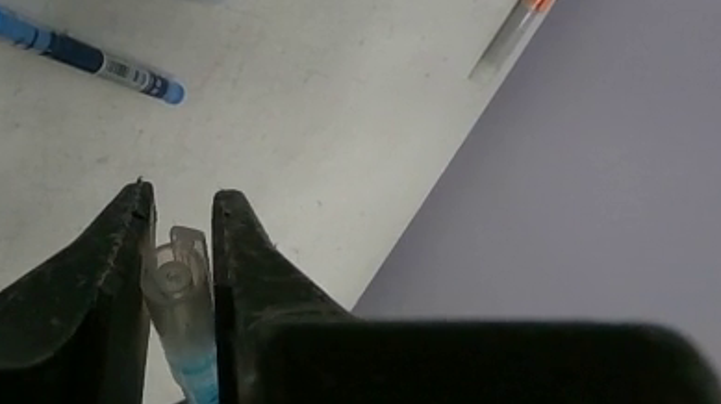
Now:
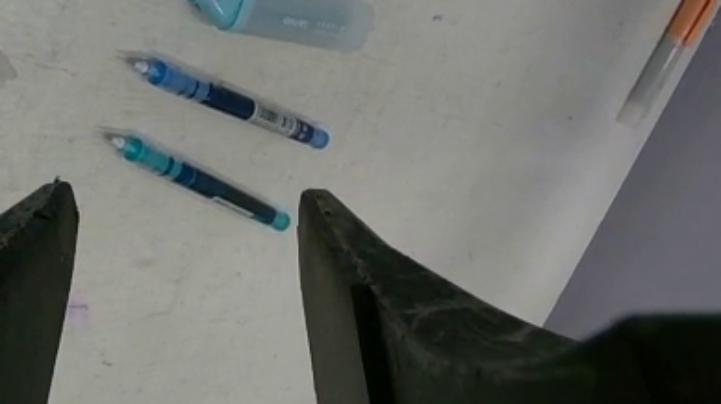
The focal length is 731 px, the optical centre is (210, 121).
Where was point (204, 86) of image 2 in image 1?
[45, 35]
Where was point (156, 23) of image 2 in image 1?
out of view
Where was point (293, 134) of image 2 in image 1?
[146, 89]
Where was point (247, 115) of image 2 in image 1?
[94, 68]
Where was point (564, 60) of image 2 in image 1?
[427, 19]
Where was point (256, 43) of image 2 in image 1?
out of view
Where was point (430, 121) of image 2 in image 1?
[292, 76]
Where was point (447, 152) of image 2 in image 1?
[306, 107]
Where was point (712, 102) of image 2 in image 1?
[553, 65]
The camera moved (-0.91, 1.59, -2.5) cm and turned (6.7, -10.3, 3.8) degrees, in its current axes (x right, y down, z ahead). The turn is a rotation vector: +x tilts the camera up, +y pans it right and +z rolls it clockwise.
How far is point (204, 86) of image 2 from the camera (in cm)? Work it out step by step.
Match in image 1: (45, 35)
Lens distortion: small
Corrected for the turn = (45, 35) rotated by (-6.7, 10.3, -3.8) degrees = (177, 129)
Disparity in y = 129 - 86 = 43 px
Pixels from centre = 129 - 121 = 8 px
Depth = (focal length × move down - pixels from centre × move ahead) / disparity = (731 × 1.59 - 8 × (-2.5)) / 43 = (1162.29 - (-20)) / 43 = 1182.29 / 43 = 27.5 cm
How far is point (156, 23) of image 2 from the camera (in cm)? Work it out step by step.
Match in image 1: out of view, so can't triangulate
Depth by eye ≈ 25.4 cm
